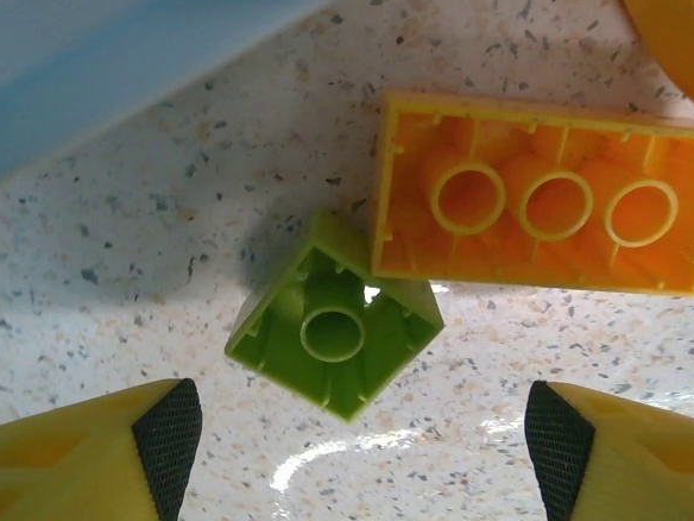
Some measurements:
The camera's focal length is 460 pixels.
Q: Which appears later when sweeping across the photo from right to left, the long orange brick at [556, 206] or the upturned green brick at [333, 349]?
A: the upturned green brick
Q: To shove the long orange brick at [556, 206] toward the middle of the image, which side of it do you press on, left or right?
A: right
